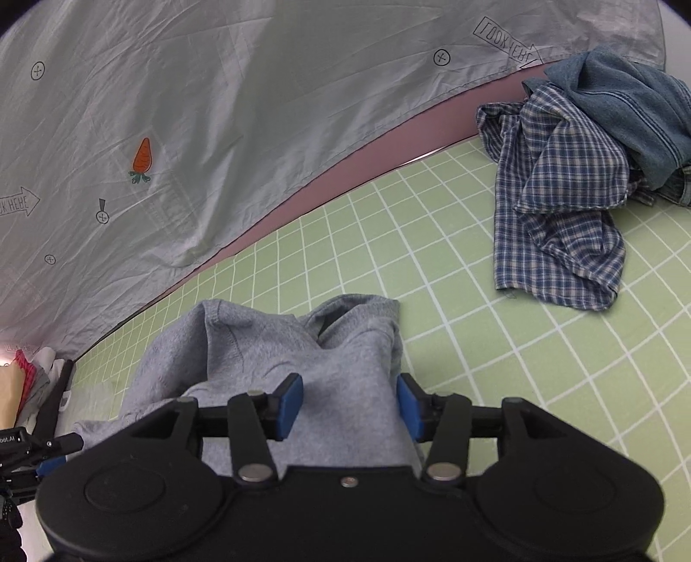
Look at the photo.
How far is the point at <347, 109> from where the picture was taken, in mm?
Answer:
388 mm
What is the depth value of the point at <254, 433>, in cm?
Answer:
7.1 cm
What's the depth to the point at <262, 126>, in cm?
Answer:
38.0 cm
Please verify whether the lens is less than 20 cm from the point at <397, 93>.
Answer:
no
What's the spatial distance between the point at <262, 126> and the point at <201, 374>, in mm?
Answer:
328 mm
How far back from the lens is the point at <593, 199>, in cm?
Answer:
20.2 cm
